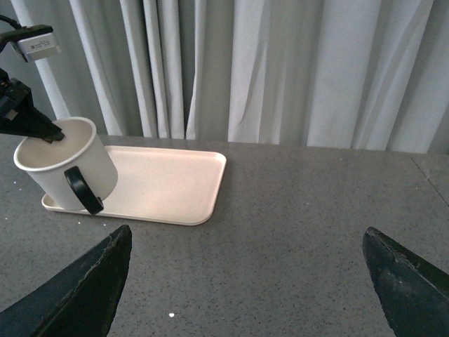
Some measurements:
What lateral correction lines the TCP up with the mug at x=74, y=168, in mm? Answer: 184 millimeters to the left to line up with the mug at x=74, y=168.
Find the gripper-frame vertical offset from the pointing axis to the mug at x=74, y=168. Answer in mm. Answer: The TCP, moving up or down in gripper coordinates to center on the mug at x=74, y=168, needs to go 89 millimeters down.
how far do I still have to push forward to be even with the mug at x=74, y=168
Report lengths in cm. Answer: The mug at x=74, y=168: 20.6 centimeters.
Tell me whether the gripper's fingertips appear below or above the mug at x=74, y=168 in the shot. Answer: In the shot, the gripper's fingertips are below the mug at x=74, y=168.
